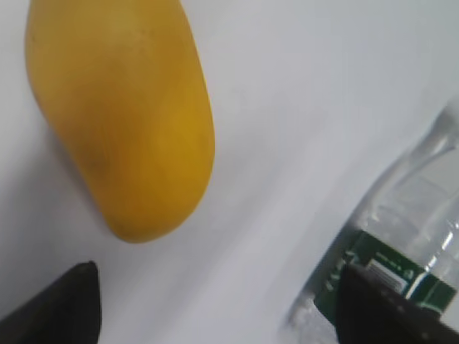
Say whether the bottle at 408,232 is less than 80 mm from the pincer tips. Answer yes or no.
no
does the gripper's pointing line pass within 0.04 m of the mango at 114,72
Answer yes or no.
no
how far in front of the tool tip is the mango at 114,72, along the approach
4.4 cm
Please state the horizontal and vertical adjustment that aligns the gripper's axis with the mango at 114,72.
3.5 cm to the left, 6.2 cm up
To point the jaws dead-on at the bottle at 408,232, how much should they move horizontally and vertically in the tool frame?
10.4 cm to the right, 2.7 cm down
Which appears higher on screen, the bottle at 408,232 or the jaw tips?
the bottle at 408,232
